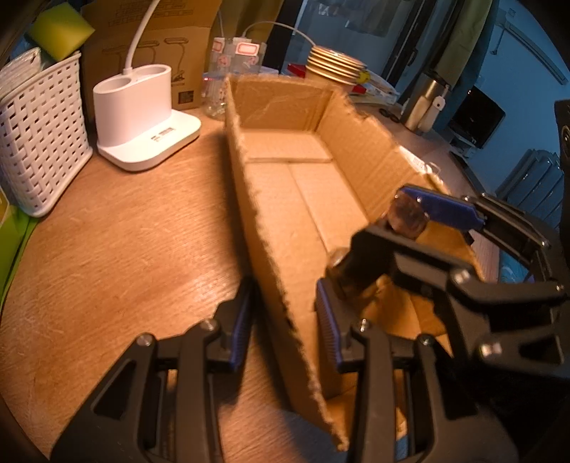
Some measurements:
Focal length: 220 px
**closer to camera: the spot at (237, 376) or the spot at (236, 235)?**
The spot at (237, 376) and the spot at (236, 235) differ in depth, and the closer of them is the spot at (237, 376).

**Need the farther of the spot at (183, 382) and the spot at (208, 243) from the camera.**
For the spot at (183, 382) versus the spot at (208, 243), the deeper object is the spot at (208, 243).

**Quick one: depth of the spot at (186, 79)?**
The spot at (186, 79) is at a depth of 208 mm.

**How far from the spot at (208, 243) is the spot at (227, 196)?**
The actual distance between the spot at (227, 196) and the spot at (208, 243) is close to 45 mm.

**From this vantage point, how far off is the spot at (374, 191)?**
The image puts the spot at (374, 191) at a depth of 179 mm.

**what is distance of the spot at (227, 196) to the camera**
The range from the camera to the spot at (227, 196) is 168 mm.

